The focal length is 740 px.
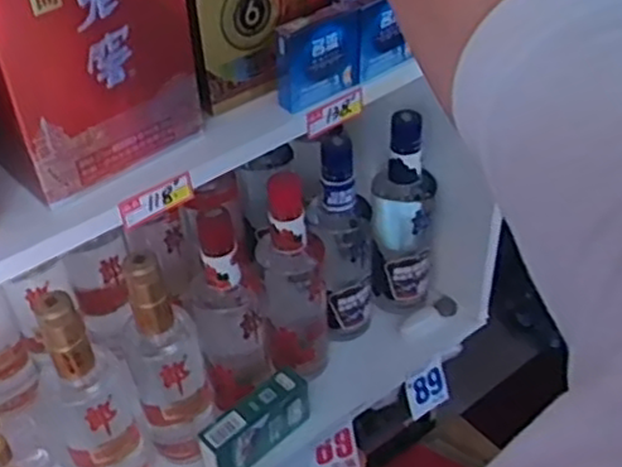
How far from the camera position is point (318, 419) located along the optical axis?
81.2 centimetres

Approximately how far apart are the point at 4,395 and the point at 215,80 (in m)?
0.495

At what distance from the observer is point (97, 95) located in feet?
1.456

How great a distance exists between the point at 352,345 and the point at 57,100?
0.546m

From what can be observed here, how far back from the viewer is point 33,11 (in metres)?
0.390

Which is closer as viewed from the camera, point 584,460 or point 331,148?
point 584,460

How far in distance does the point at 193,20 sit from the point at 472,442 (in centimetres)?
176.2

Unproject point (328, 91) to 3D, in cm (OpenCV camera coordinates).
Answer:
(1.3, -10.5, 54.5)

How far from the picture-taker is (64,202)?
1.530 ft

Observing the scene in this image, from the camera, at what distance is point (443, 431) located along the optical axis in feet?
6.688

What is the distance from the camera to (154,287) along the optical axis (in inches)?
24.88

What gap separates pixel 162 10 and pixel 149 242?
409mm

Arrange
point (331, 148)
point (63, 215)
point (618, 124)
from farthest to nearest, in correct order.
point (331, 148) → point (63, 215) → point (618, 124)

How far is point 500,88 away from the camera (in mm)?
243

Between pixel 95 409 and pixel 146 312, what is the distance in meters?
0.096

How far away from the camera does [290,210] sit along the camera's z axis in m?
0.708

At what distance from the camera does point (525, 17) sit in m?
0.232

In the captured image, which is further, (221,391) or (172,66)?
(221,391)

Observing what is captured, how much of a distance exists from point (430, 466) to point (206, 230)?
1.472 metres

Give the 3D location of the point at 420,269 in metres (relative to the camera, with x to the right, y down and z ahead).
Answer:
(0.128, 0.042, 0.880)

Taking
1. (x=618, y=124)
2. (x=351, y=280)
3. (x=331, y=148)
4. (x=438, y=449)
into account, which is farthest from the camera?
(x=438, y=449)

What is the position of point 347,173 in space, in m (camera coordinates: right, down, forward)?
(0.037, -0.062, 0.761)
